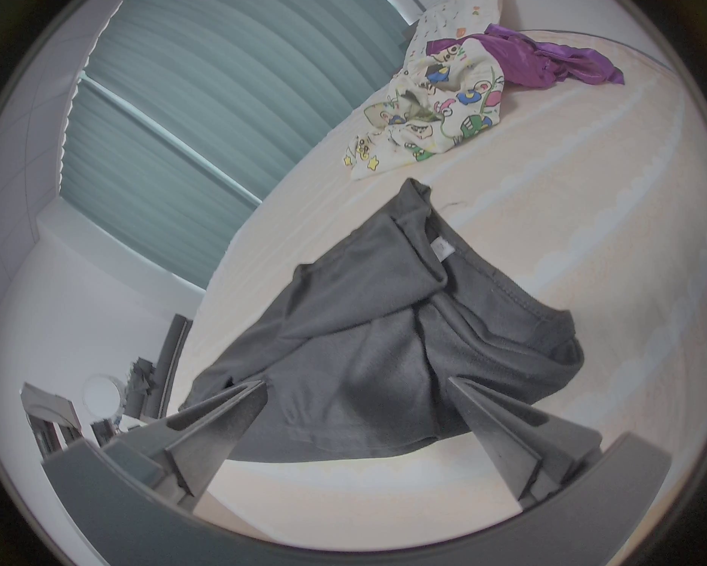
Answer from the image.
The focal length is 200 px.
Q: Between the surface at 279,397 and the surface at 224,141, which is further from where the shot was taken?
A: The surface at 224,141
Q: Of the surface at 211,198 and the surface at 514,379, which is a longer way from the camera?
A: The surface at 211,198
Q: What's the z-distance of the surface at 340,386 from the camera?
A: ~12.2 centimeters
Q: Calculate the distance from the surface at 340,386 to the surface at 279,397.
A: ~7.0 centimeters
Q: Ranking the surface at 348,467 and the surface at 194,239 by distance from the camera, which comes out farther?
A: The surface at 194,239
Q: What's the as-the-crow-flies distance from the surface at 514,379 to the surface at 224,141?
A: ~182.1 centimeters
